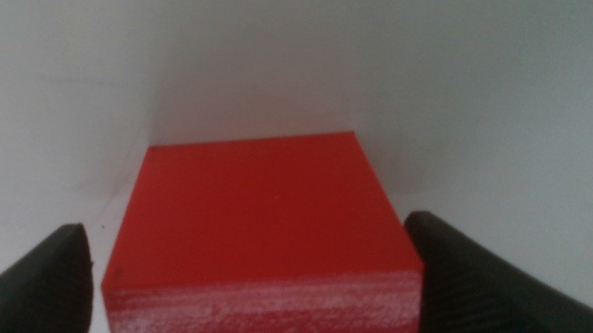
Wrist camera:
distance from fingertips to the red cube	21 mm
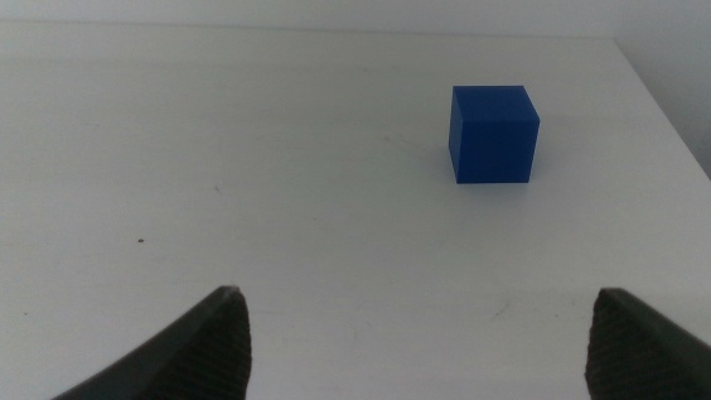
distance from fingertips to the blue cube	271 mm
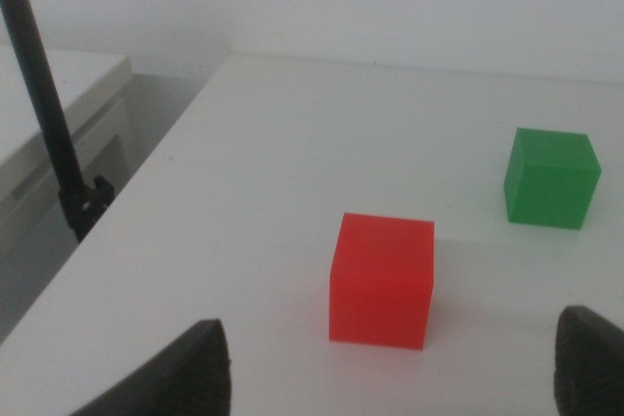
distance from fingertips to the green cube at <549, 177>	260 mm
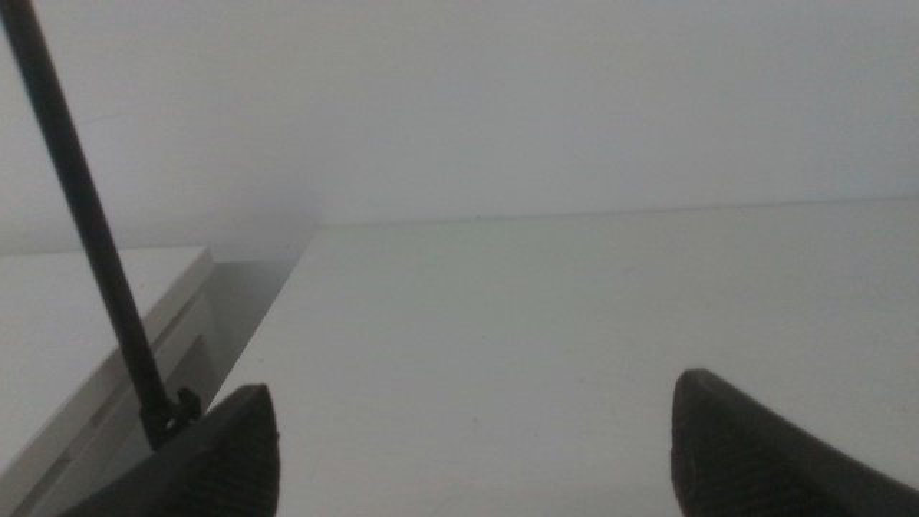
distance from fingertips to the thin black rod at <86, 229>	374 mm
